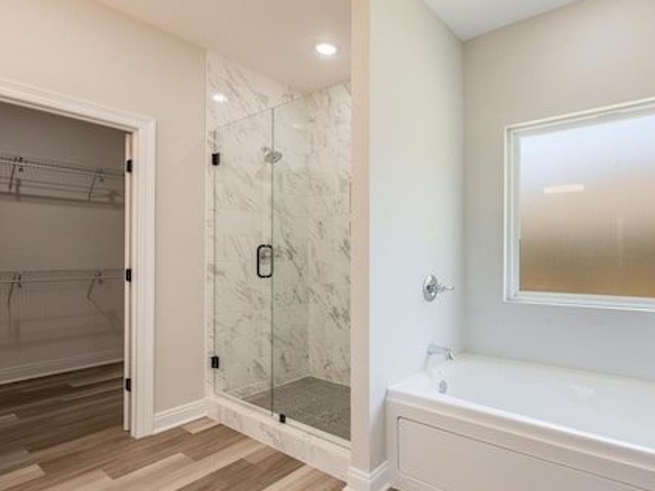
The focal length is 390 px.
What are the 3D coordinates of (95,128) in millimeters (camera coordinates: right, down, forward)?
(-2431, -1267, 4826)

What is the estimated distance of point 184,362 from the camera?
3064 millimetres

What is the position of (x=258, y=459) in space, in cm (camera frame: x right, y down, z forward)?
(-38, 128, 242)

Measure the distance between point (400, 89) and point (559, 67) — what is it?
1067mm

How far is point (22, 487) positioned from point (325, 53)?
3.23m

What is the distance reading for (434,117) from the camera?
2.41 m

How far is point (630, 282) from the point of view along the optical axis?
2.01m

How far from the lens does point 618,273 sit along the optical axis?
6.76ft

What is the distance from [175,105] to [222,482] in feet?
8.10

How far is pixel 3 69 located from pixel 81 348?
125 inches

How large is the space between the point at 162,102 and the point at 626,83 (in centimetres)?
298

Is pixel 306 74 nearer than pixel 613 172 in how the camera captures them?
No

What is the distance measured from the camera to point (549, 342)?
2241mm

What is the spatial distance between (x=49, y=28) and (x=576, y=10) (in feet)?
10.1

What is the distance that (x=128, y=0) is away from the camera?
8.76 ft

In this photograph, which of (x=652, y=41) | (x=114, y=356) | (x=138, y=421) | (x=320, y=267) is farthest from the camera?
(x=114, y=356)

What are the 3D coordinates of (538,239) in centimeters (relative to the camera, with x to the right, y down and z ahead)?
(142, -4, 240)

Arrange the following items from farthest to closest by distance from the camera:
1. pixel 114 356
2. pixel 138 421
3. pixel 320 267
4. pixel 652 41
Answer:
pixel 114 356, pixel 320 267, pixel 138 421, pixel 652 41

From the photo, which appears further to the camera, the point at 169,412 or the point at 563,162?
the point at 169,412

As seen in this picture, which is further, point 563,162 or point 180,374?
point 180,374

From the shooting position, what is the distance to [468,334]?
2.64 meters

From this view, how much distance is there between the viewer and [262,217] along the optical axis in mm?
3415

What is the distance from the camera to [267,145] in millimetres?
3338
